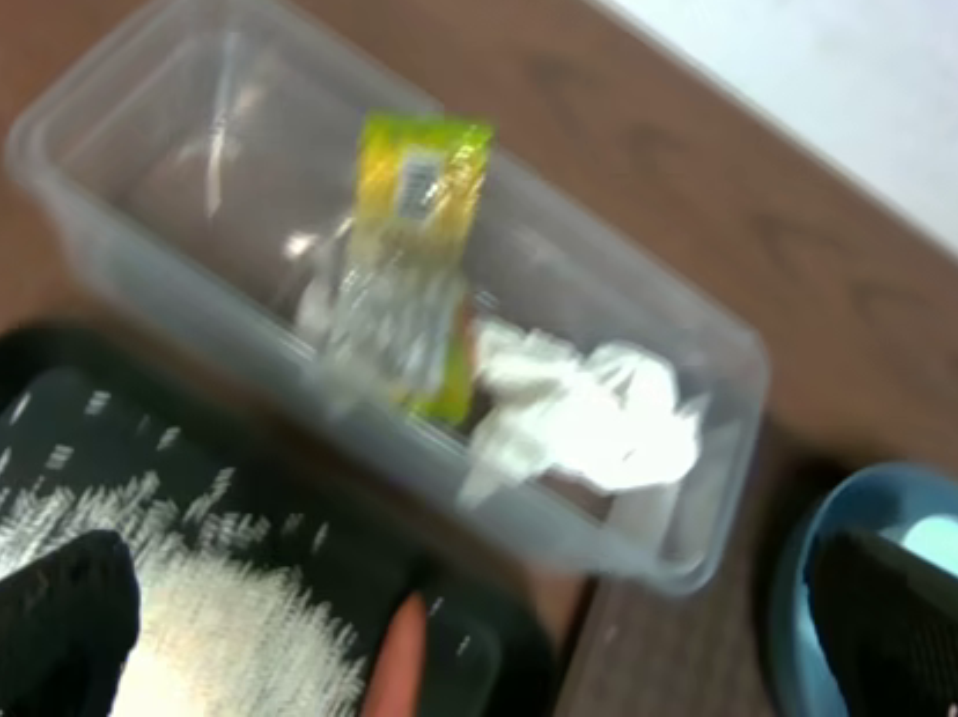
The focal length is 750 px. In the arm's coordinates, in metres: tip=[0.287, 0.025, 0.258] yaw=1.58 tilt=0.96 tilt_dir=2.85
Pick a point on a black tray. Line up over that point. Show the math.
Black tray: pixel (54, 361)
Where the gripper would land: (215, 623)
Gap right in the picture ~ -0.083 m
Gap up in the picture ~ 0.102 m
Picture right, in the arm's axes = (cos(yaw), sin(yaw)) = (cos(1.58), sin(1.58)) = (-0.009, 1.000)
Picture up, in the arm's axes = (-sin(yaw), cos(yaw)) = (-1.000, -0.009)
Move = gap right * picture right + gap up * picture up = -0.083 * (-0.009, 1.000) + 0.102 * (-1.000, -0.009) = (-0.101, -0.084) m
New position = tip + move = (0.287, 0.025) + (-0.101, -0.084) = (0.186, -0.059) m
Distance to move = sqrt((-0.101)**2 + (-0.084)**2) = 0.131 m
Lined up before moving (within 0.02 m)? 0.131 >= 0.02, so no
